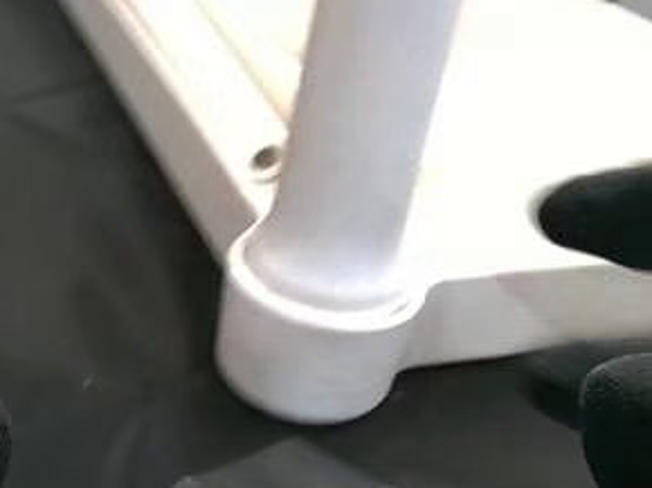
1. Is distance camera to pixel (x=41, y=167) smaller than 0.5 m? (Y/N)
Y.
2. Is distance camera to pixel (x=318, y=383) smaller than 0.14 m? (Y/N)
N.
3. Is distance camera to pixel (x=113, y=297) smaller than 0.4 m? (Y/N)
Y.
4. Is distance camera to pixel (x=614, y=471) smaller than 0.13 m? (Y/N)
Y.
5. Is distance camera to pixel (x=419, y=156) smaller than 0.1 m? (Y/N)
N.
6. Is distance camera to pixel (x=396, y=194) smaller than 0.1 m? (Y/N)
N.
